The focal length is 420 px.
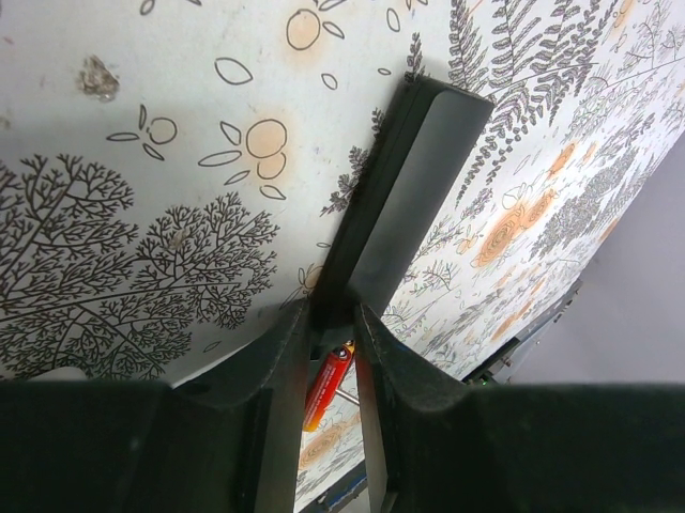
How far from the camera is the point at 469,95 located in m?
0.119

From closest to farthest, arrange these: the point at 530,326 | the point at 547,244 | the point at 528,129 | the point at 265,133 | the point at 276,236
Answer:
the point at 265,133, the point at 276,236, the point at 528,129, the point at 547,244, the point at 530,326

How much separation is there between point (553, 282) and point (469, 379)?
150 mm

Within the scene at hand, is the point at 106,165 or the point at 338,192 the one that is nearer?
the point at 106,165

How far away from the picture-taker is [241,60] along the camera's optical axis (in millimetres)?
81

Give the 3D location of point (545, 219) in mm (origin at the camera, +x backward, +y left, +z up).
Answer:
(-296, -150, 29)

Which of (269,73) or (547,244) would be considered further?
(547,244)

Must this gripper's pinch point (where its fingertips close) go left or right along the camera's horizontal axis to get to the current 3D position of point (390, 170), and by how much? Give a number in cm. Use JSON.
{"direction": "right", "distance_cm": 1.7}

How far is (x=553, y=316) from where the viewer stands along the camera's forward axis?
0.672 m

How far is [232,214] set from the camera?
0.339ft

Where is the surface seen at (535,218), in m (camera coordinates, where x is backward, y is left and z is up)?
(-0.278, -0.134, 0.028)

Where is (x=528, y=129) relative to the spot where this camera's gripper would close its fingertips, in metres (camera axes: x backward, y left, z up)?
(-0.039, -0.089, 0.077)

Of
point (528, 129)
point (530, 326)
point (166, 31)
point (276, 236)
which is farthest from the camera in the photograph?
point (530, 326)

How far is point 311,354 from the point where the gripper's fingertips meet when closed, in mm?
19

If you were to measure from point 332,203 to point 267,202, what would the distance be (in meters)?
0.025

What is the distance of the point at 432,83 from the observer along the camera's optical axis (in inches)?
4.39

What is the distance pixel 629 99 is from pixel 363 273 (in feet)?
0.785

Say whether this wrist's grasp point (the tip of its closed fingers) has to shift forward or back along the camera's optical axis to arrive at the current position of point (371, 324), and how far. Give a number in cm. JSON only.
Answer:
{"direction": "back", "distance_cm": 3.3}

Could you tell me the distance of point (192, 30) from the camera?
0.237 ft

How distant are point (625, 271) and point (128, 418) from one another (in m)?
0.711

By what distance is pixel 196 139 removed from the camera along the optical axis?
8.5 cm

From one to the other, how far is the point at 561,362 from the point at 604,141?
0.562m

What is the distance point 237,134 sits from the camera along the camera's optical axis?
9.1cm

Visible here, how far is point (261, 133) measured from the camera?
0.310ft

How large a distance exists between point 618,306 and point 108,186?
721 millimetres

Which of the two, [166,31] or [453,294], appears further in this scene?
[453,294]

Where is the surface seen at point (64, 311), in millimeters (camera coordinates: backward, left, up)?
(-88, 57, -11)
